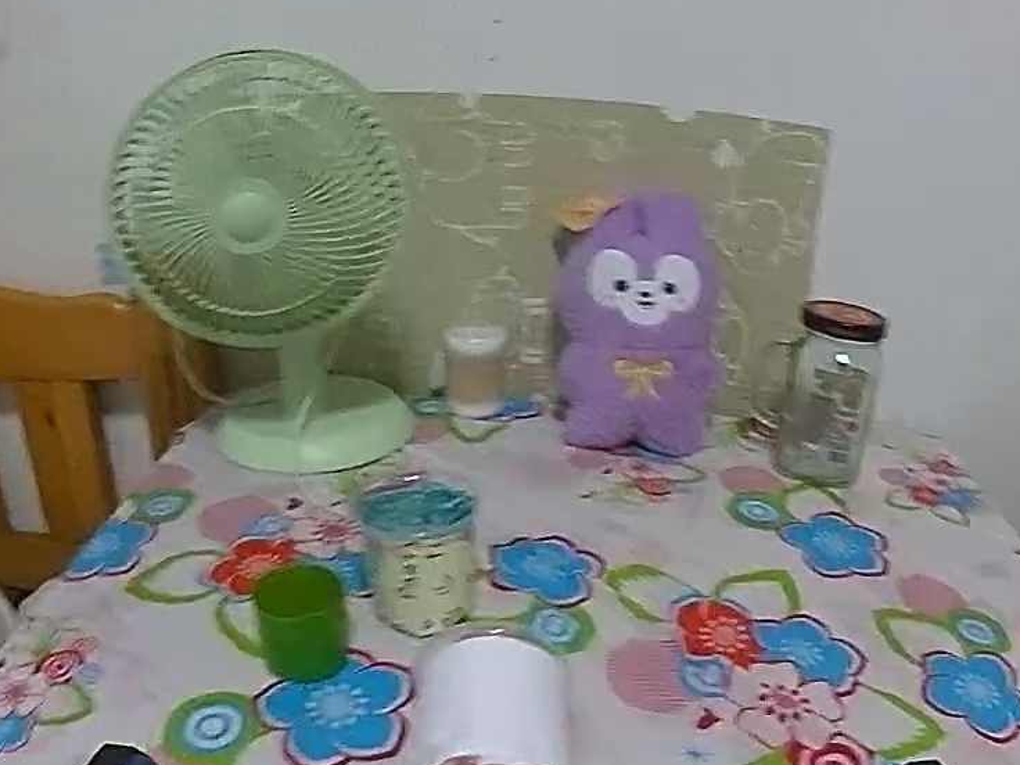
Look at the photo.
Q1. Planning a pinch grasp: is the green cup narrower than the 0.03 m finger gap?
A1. No.

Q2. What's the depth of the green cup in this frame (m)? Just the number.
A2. 0.464

